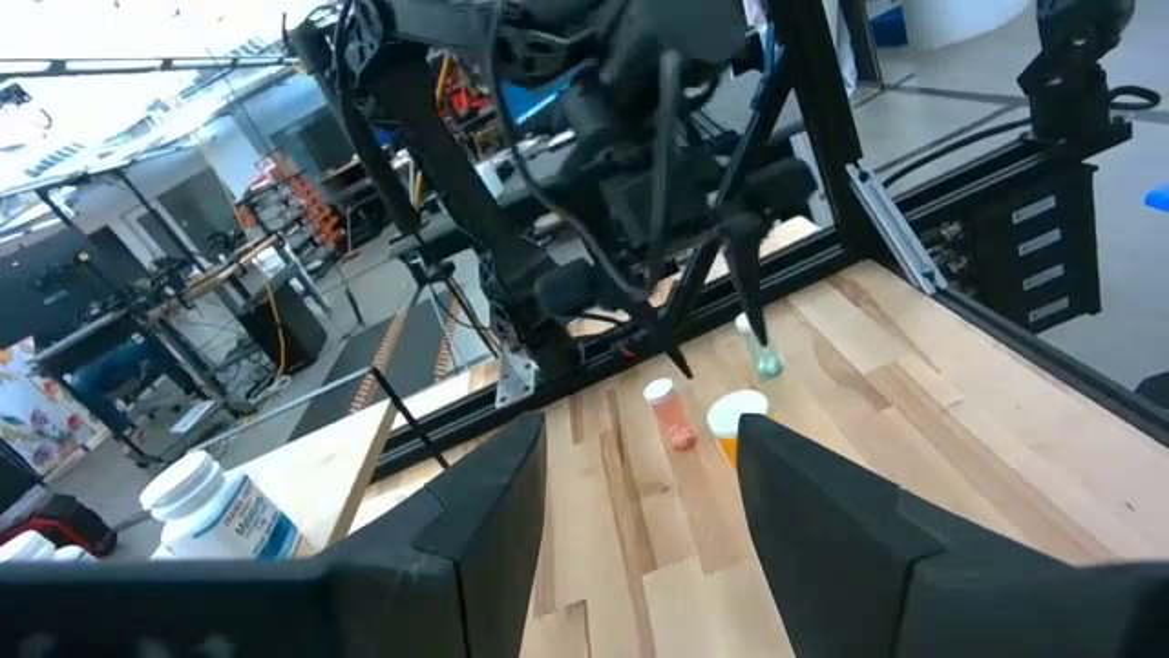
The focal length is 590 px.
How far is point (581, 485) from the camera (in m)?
0.53
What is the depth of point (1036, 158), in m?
0.60
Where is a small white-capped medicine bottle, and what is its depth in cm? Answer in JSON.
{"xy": [225, 521], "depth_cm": 32.8}
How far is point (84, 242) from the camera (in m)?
3.39
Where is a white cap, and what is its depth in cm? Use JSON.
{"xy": [740, 399], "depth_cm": 42.9}
